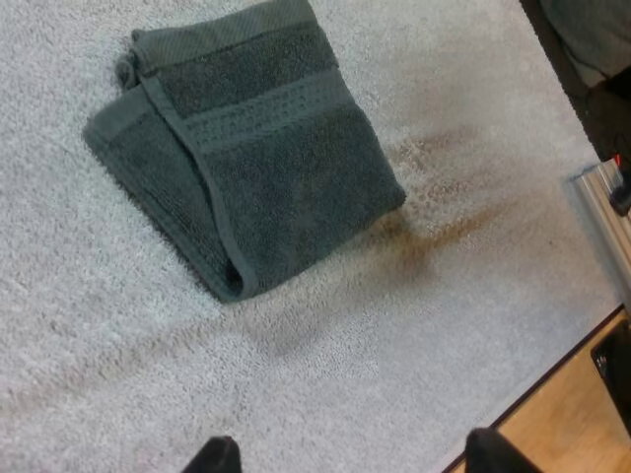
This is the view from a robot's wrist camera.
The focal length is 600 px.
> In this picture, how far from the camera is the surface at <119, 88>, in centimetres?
30.8 cm
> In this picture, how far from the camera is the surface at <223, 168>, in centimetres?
31.4 cm
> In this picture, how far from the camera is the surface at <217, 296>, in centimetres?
30.6 cm
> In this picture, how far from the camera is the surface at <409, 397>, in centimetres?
36.0 cm
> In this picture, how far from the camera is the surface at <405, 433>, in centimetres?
35.0 cm
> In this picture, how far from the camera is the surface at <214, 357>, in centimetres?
29.6 cm
